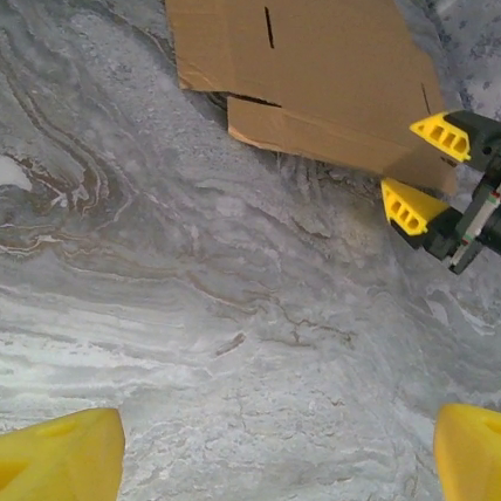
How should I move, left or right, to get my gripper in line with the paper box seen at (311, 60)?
right

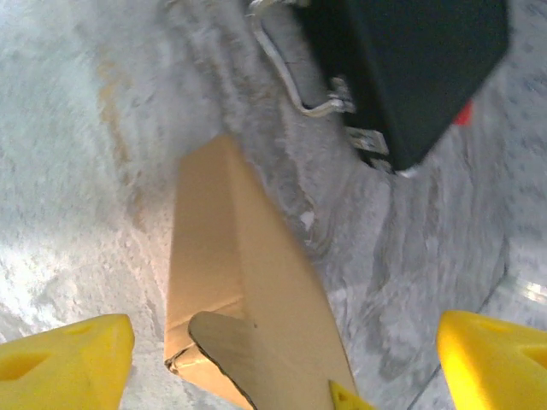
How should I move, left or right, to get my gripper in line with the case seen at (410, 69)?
right

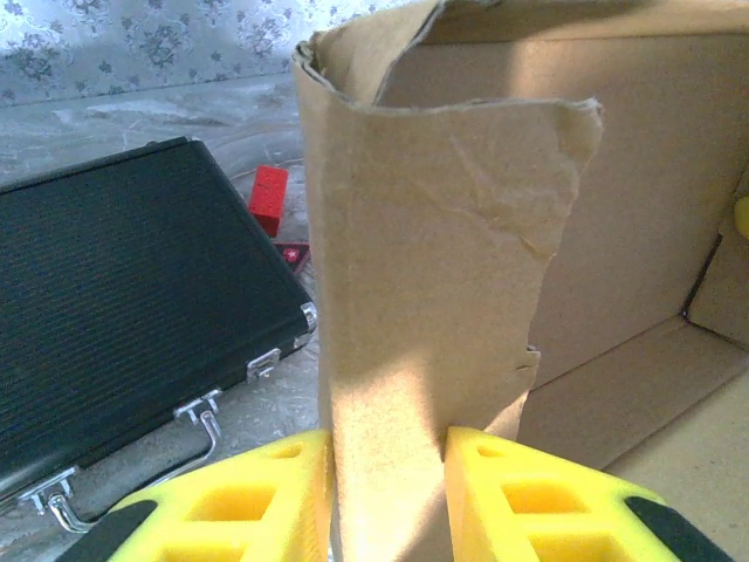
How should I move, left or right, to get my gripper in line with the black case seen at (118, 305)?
left

